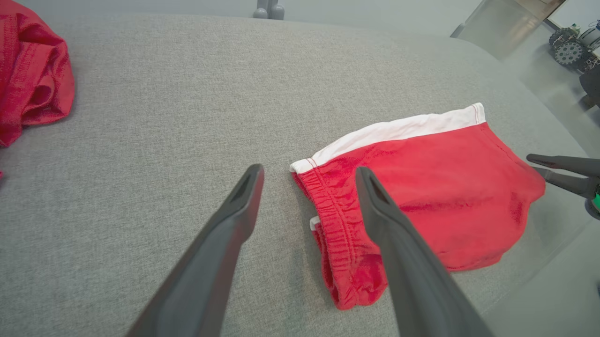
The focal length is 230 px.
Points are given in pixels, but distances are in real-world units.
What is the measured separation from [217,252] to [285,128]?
183 millimetres

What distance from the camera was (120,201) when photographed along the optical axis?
166 mm

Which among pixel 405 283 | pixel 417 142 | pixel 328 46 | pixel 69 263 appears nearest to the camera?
pixel 405 283

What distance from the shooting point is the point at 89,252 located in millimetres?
148

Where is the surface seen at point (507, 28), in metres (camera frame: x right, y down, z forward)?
(2.138, -1.366, 2.219)

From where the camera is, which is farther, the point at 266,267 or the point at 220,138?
the point at 220,138

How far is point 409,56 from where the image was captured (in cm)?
40.2

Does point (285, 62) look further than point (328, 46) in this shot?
No

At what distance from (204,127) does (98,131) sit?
3.33 inches

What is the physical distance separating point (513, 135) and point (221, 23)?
0.487m

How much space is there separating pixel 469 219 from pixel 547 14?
4.337 m

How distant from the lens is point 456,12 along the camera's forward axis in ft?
3.005

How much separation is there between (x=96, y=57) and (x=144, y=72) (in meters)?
0.052

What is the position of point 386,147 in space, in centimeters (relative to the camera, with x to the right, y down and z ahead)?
(9.4, -1.6, 24.8)

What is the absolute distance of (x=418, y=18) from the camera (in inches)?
34.03

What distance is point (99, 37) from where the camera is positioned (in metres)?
0.242

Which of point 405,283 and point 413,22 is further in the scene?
point 413,22

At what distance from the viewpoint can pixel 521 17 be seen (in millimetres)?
2547

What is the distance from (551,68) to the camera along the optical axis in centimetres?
198.6

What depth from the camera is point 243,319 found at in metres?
0.157

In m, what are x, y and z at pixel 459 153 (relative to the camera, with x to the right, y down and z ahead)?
(0.198, -0.010, 0.280)

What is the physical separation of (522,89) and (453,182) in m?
0.450

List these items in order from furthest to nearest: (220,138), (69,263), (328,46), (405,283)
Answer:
(328,46)
(220,138)
(69,263)
(405,283)
